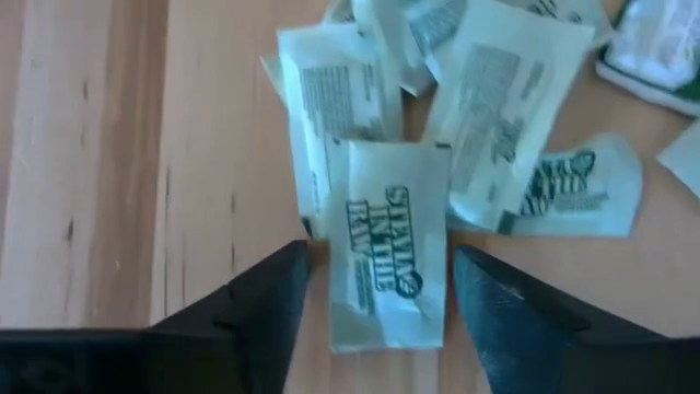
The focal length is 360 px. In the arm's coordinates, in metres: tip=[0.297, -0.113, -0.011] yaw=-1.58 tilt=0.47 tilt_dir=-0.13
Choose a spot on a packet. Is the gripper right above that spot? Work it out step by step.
Packet: at (389, 175)
Spot straight below the gripper: (385, 262)
Gap right in the image ≈ 0.000 m
Gap up in the image ≈ 0.025 m
Image right, in the arm's axes = (cos(yaw), sin(yaw)) = (cos(-1.58), sin(-1.58)) = (-0.009, -1.000)
Image up, in the arm's axes = (-sin(yaw), cos(yaw)) = (1.000, -0.009)
Move = gap right * image right + gap up * image up = 0.000 * (-0.009, -1.000) + 0.025 * (1.000, -0.009) = (0.025, 0.000) m
New position = tip + move = (0.297, -0.113) + (0.025, 0.000) = (0.322, -0.113) m
Distance to move = sqrt(0.025^2 + 0.000^2) = 0.025 m
Lined up (within 0.02 m)? 0.025 >= 0.02, so no
